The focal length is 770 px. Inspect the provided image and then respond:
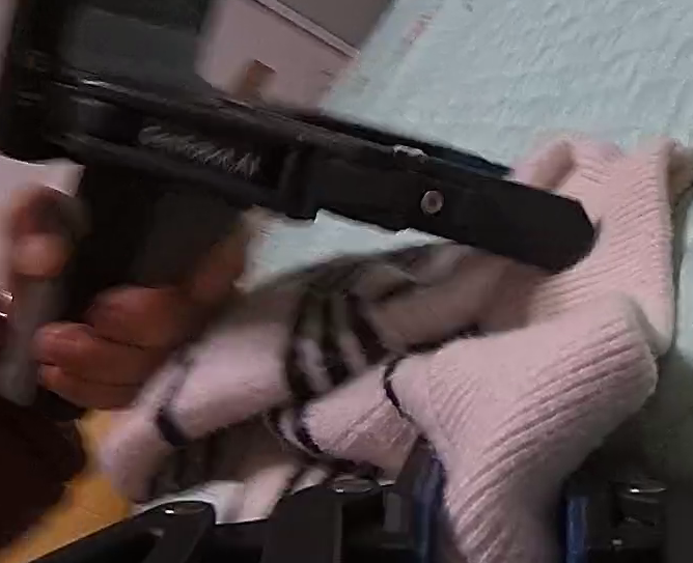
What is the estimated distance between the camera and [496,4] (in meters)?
0.497

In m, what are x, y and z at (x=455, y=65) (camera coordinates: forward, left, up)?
(0.524, -0.074, 0.152)

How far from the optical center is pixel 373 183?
0.194 meters

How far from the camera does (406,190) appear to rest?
192mm

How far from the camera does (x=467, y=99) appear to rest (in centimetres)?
42.3

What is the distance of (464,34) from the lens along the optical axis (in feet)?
1.825

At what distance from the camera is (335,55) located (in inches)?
112.74

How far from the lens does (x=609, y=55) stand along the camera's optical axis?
24.5 cm

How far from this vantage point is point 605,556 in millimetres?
90

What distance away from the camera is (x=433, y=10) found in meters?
0.866

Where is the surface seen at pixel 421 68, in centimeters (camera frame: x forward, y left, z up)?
(68.9, -6.5, 19.5)
